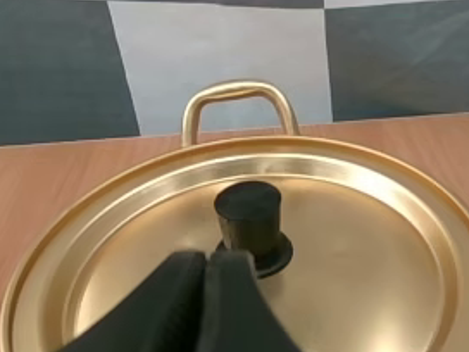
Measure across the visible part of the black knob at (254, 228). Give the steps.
Physical span ≈ 2.0 cm
Edge pixels: (223, 236), (280, 223)
Apparent span = √((280 − 223)² + (236 − 223)²) = 58 px
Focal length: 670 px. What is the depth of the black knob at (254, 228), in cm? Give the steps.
Depth = focal length × physical span / apparent span = 670 × 2.0 / 58 = 23.1 cm
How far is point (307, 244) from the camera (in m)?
0.26
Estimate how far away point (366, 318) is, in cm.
22.0
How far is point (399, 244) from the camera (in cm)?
25.4
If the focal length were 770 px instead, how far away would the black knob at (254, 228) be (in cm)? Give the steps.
Depth = focal length × physical span / apparent span = 770 × 2.0 / 58 = 26.6 cm
